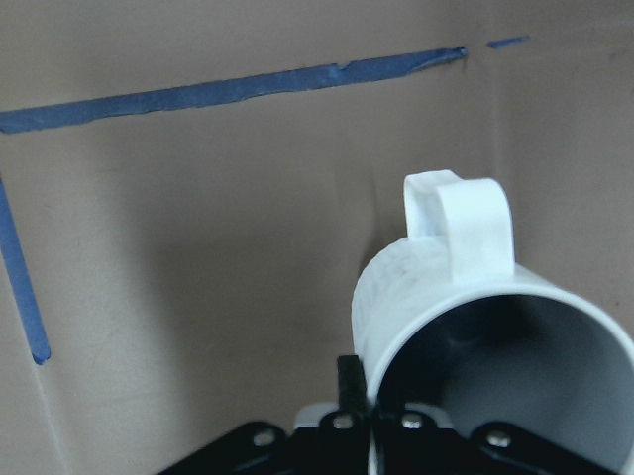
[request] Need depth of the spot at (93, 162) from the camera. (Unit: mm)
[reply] 210 millimeters
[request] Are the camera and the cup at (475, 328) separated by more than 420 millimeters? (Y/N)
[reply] N
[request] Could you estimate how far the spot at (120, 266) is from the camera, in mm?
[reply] 220 millimeters
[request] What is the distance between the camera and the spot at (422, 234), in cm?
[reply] 20.5 centimeters
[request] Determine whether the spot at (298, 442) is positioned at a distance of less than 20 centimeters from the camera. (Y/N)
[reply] Y
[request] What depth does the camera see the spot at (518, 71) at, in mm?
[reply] 210 millimeters
